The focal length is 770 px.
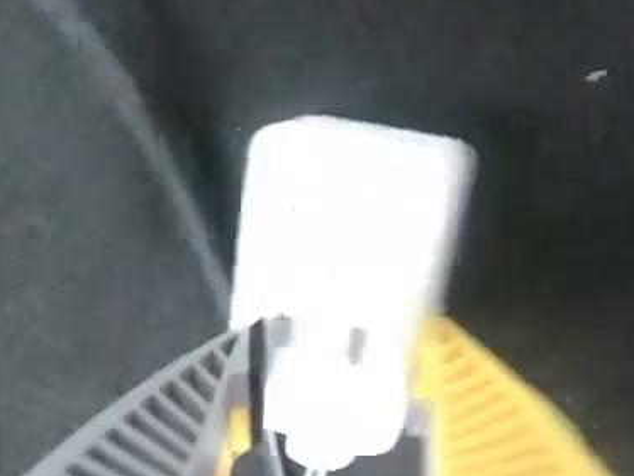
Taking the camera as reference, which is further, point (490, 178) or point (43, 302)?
point (43, 302)

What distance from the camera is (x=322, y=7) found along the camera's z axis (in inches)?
4.98

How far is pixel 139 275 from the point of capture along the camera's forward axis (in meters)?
0.14

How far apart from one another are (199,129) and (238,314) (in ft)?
0.12

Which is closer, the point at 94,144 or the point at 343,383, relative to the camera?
the point at 343,383

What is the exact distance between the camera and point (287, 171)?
0.11 meters

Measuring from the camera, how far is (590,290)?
0.12m

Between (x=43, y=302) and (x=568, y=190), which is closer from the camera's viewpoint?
(x=568, y=190)

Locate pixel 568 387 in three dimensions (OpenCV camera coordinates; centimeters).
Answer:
(4.1, 2.5, 12.8)

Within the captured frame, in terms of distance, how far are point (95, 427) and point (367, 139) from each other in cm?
5.4

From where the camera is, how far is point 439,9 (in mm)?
122

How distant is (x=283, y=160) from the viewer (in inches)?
4.41

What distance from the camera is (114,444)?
0.10 m

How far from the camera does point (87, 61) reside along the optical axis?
5.42 inches

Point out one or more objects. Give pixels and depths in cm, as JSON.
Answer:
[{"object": "white plug", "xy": [353, 266], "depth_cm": 11.4}]

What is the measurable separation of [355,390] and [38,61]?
82 millimetres

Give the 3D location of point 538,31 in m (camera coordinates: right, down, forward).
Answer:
(0.034, -0.032, 0.120)

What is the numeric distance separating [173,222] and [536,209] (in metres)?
0.06
